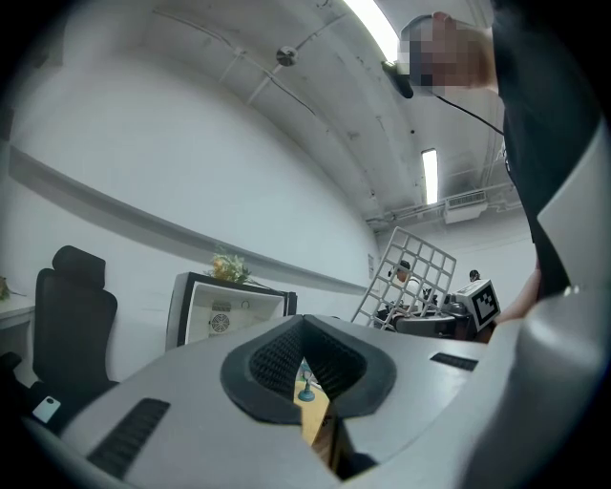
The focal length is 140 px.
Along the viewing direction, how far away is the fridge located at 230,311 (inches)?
I'd say 24.2 inches.
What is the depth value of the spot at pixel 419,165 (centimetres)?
Roughly 200.6 centimetres from the viewpoint.
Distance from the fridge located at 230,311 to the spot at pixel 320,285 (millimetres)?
Looks like 1312 millimetres.
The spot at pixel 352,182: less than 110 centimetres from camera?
No
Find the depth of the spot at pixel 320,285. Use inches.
I'd say 70.4 inches.
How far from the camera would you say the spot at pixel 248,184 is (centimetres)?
Approximately 116.5 centimetres.
